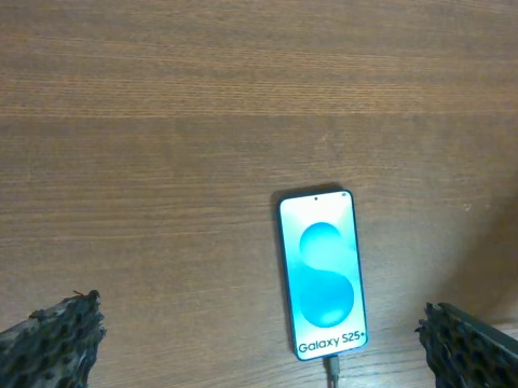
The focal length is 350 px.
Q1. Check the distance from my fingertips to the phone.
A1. roughly 24.7 cm

